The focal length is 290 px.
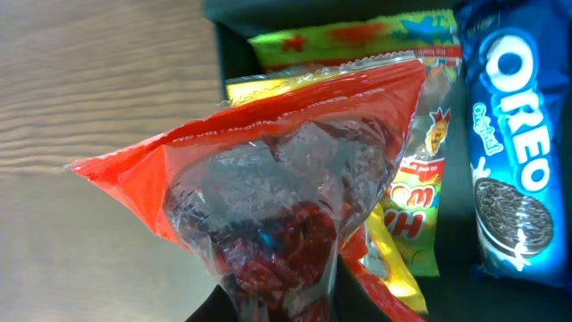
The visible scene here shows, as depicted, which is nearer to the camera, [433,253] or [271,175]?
[271,175]

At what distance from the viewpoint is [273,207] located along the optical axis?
0.246 feet

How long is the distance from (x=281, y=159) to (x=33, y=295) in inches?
17.72

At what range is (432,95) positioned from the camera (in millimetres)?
187

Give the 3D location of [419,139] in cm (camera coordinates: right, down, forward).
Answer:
(8.9, -1.3, 18.9)

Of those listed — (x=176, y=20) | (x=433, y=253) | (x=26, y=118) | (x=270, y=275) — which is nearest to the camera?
(x=270, y=275)

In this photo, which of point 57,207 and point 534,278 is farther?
point 57,207

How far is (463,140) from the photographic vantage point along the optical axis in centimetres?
20.3

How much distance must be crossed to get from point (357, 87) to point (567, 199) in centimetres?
15.7

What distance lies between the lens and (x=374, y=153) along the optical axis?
0.09m

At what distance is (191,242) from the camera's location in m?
0.07

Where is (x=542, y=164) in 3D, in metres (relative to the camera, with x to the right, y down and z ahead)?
(0.141, 0.002, 0.156)

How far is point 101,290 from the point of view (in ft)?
1.06

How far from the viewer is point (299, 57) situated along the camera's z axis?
0.20 meters

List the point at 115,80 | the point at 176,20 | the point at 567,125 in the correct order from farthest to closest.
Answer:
the point at 115,80 → the point at 176,20 → the point at 567,125

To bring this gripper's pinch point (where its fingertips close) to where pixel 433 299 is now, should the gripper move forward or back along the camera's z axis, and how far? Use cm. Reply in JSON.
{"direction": "forward", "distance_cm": 8.8}

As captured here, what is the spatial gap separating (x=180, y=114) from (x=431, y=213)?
219mm

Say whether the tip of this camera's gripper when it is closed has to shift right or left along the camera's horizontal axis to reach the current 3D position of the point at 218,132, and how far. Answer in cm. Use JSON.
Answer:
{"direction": "left", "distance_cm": 1.8}

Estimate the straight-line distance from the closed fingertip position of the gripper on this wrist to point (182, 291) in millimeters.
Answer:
244

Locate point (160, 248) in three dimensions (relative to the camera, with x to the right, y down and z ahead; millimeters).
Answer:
(-124, 89, 292)

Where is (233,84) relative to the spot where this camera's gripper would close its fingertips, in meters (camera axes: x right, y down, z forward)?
(-0.028, -0.077, 0.069)

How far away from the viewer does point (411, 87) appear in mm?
92

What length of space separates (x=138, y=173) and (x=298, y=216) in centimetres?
4.8

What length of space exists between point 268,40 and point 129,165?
141mm

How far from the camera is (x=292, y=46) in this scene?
0.643 feet

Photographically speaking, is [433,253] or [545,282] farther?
[433,253]

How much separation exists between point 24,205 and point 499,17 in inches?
18.65
